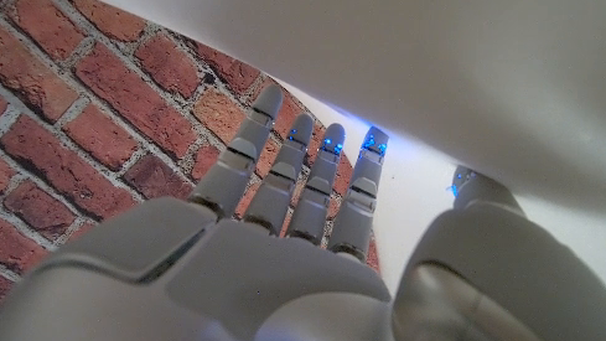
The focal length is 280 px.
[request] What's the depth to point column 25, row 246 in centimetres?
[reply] 44.2
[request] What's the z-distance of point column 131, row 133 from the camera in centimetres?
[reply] 43.8
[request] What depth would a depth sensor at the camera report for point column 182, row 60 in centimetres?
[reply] 43.1
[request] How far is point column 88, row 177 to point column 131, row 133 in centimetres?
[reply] 8.7
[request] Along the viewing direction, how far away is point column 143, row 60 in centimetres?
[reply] 42.5
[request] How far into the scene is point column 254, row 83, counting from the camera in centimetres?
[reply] 44.3
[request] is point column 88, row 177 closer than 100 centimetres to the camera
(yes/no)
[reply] yes
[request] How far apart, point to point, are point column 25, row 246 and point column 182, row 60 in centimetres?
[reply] 34.6
